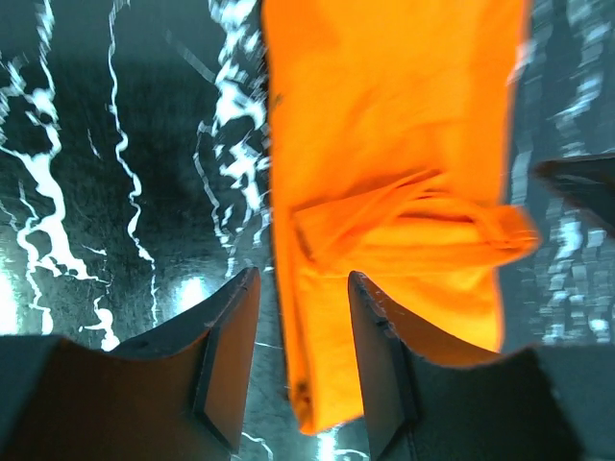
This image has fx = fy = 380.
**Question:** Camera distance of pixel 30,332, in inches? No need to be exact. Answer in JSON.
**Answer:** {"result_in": 7}

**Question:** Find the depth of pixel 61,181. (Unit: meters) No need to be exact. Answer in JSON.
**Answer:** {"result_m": 0.18}

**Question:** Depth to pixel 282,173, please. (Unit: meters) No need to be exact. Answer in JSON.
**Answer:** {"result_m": 0.22}

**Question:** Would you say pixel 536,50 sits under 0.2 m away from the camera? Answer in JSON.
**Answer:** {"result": false}

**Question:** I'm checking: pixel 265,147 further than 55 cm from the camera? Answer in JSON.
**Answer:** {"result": false}

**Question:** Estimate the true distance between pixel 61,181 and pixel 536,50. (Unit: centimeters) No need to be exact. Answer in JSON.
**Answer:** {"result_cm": 37}

